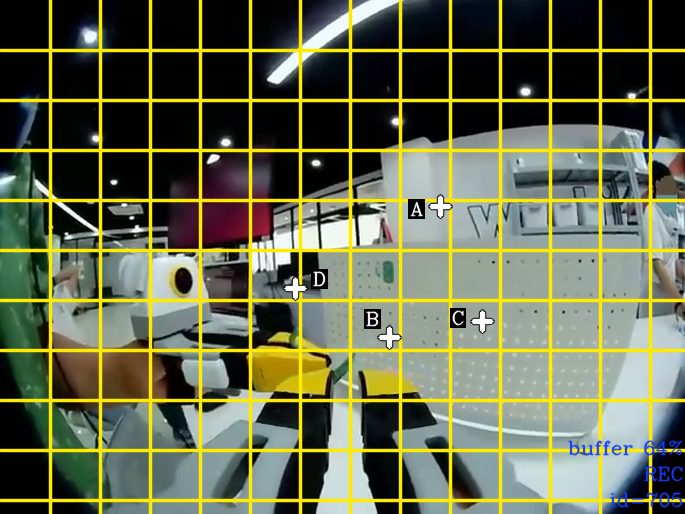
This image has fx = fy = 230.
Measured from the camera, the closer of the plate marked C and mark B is the plate marked C.
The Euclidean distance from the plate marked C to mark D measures 2.47 meters.
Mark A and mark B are 2.56 meters apart.
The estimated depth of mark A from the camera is 2.60 meters.
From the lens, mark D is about 2.64 meters away.
